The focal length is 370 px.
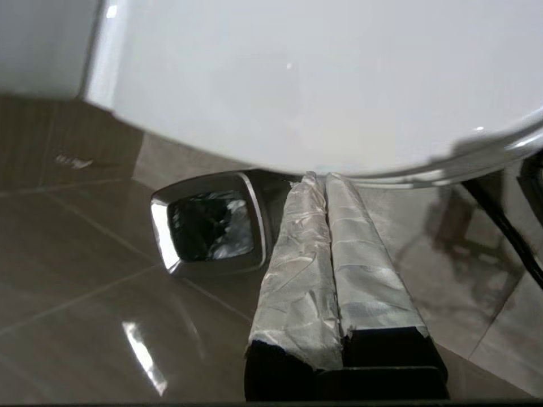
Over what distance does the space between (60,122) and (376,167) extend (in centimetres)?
70.8

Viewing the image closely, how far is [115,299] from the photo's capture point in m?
0.581

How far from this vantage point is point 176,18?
426mm

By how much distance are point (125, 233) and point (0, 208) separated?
226 mm

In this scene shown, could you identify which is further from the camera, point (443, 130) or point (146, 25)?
point (146, 25)

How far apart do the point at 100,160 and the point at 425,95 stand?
817 mm

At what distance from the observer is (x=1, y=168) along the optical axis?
0.722 meters

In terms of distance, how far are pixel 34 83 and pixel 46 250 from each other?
31.2cm

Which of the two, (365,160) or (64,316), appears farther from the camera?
(64,316)

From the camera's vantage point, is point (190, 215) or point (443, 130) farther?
point (190, 215)

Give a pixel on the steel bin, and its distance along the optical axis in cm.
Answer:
[211,225], 73.9 cm

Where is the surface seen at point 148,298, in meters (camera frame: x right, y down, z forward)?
(-0.204, 0.157, 0.609)

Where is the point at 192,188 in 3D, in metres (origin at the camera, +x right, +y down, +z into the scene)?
(-0.138, -0.026, 0.640)

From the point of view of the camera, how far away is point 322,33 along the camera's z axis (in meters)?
0.359

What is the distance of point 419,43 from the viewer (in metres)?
0.327

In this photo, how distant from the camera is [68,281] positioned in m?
0.587

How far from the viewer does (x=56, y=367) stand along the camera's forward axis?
43.5 centimetres

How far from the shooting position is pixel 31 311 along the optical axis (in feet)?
1.649
